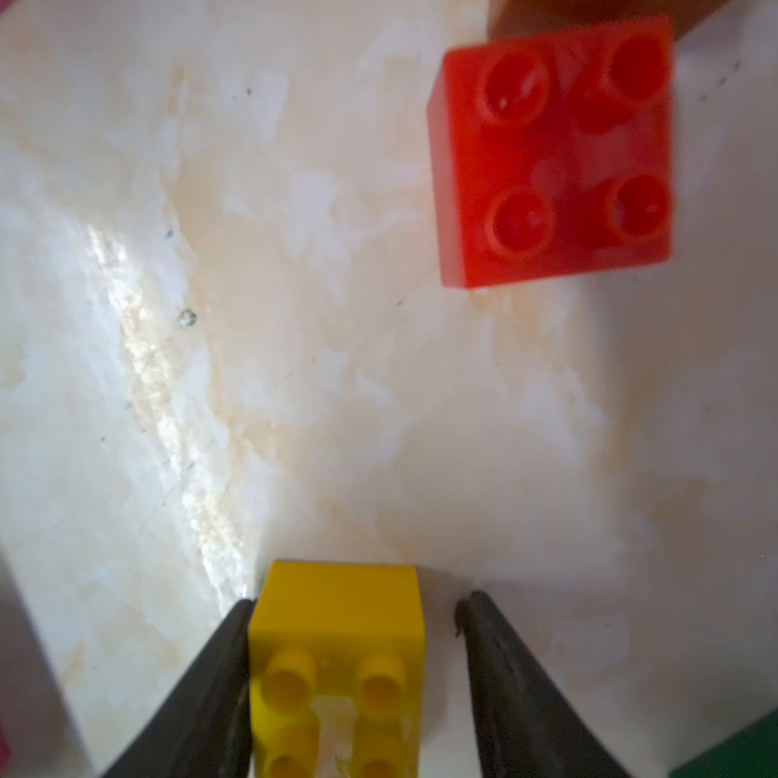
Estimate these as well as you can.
- To bring the green lego brick at column 777, row 747 to the yellow brick at column 336, row 630, is the motion to the right or to the left in the image?
- left
- In the image, going from the yellow brick at column 336, row 630 to the green lego brick at column 777, row 747, is the direction up or down?
- down
